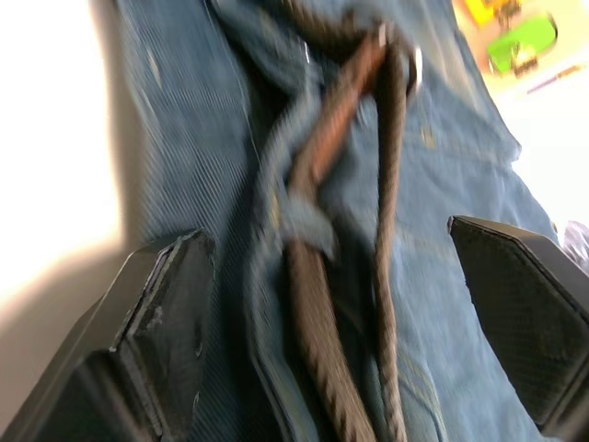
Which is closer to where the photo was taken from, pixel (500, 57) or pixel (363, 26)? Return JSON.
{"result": "pixel (363, 26)"}
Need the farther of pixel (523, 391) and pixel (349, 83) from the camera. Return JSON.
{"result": "pixel (349, 83)"}
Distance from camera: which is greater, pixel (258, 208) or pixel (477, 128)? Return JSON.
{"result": "pixel (477, 128)"}
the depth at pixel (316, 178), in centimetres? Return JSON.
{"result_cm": 10.7}
